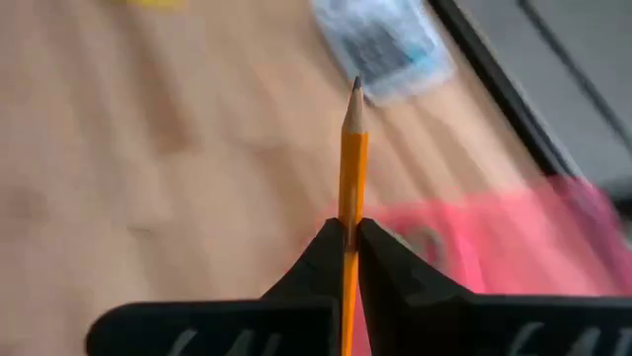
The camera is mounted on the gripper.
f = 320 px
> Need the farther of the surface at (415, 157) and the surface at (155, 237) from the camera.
The surface at (415, 157)
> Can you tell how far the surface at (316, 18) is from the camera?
34.8 cm
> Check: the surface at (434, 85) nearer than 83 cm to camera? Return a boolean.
True
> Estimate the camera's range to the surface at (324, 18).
33.9 cm
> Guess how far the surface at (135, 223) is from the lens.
27.6 cm
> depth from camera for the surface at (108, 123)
29.8 cm
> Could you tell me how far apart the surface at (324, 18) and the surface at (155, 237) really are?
27.4 cm
